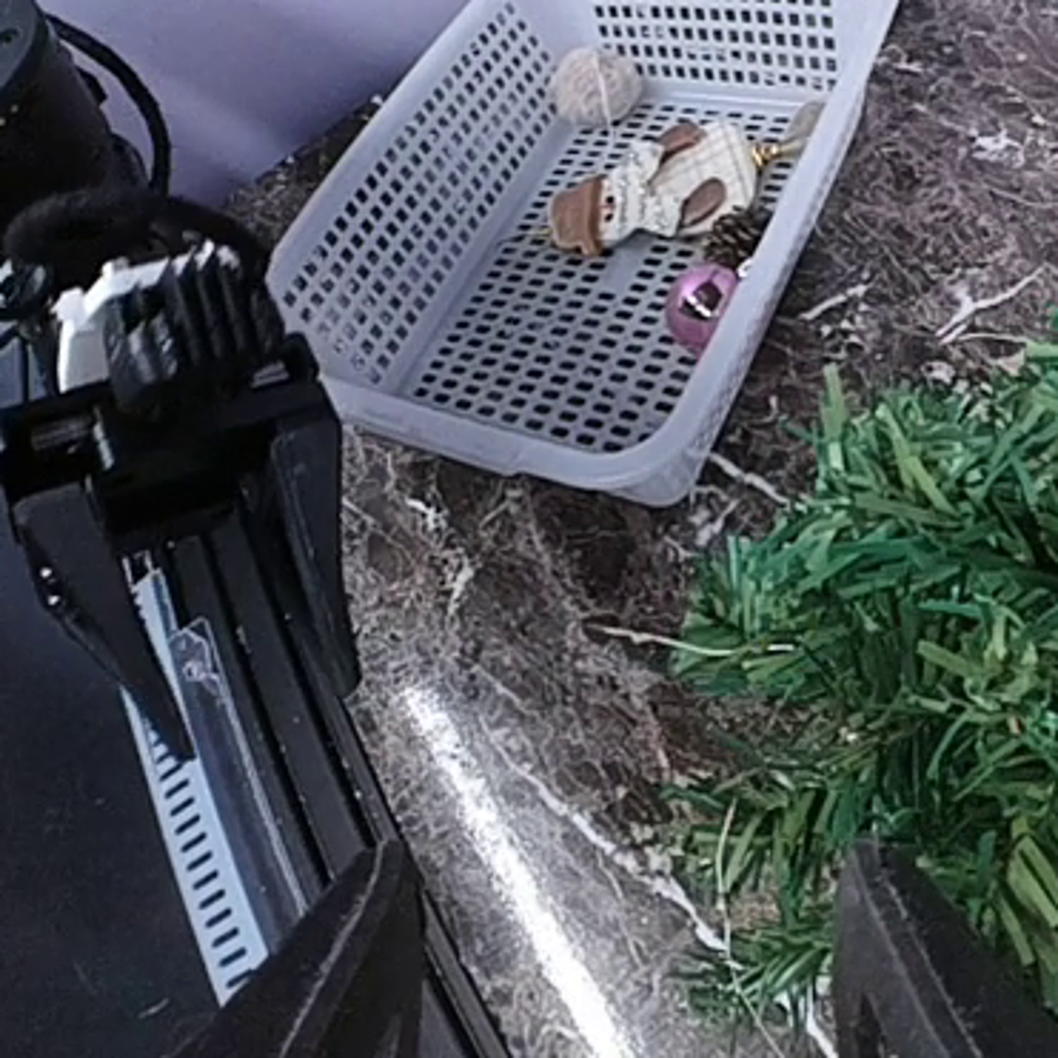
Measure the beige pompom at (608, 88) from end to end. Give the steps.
Physical span: about 5.8 cm
Opposite edges: (551, 88), (643, 88)
Span in the image = 643 - 551 = 92 px
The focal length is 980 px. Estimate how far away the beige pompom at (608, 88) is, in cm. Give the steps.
Depth = focal length * physical span / span in the image = 980 * 5.8 / 92 = 61.8 cm
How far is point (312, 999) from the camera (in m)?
0.064
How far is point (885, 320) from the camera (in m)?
0.478
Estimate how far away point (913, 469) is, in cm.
16.2
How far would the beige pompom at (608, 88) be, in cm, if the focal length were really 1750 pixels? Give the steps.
Depth = focal length * physical span / span in the image = 1750 * 5.8 / 92 = 110.3 cm
